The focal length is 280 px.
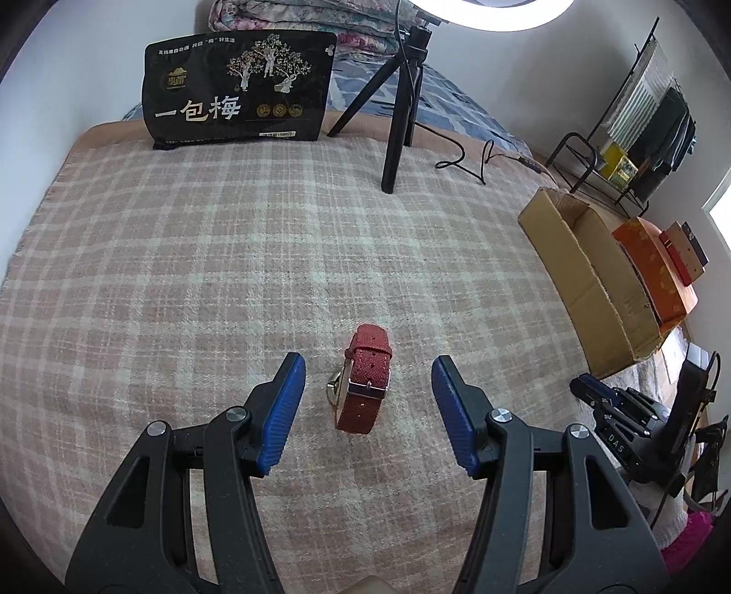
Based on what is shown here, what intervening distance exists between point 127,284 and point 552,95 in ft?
7.581

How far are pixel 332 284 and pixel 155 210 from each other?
0.192 meters

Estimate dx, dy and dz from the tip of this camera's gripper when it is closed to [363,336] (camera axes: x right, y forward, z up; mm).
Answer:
(-1, 24, 8)

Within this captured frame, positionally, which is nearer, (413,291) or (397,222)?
(413,291)

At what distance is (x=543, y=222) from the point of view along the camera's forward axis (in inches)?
12.12

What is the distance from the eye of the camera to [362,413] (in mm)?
133

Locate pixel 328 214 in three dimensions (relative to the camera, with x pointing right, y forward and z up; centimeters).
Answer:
(-3.6, 26.3, 7.1)

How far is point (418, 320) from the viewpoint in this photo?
22.1cm

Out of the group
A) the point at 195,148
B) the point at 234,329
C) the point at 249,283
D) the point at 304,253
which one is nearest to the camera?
the point at 234,329

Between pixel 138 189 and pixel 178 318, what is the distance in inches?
7.00

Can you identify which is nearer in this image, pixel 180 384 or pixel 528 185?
pixel 180 384

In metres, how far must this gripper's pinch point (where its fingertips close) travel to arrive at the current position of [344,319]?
0.078

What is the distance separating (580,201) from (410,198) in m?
0.308

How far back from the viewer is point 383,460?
0.514 ft

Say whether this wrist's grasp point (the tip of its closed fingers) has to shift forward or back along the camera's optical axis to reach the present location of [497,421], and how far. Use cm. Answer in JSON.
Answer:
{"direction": "back", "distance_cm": 6.0}

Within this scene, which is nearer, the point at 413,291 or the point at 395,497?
the point at 395,497

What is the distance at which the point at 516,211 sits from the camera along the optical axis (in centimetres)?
37.5

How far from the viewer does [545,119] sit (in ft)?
4.876

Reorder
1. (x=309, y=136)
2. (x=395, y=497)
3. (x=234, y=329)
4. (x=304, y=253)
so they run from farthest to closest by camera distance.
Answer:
(x=309, y=136)
(x=304, y=253)
(x=234, y=329)
(x=395, y=497)

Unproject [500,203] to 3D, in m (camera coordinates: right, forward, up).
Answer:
(0.200, 0.371, 0.126)

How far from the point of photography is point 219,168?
262 mm

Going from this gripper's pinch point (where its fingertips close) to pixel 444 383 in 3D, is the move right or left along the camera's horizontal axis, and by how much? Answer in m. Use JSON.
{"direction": "right", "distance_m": 0.030}

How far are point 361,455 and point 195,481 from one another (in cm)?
10.8

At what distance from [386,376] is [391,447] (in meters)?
0.065

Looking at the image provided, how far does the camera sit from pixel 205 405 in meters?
0.144

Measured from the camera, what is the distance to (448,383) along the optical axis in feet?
0.314

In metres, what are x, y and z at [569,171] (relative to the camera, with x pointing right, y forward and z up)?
(1.717, 1.768, 0.984)
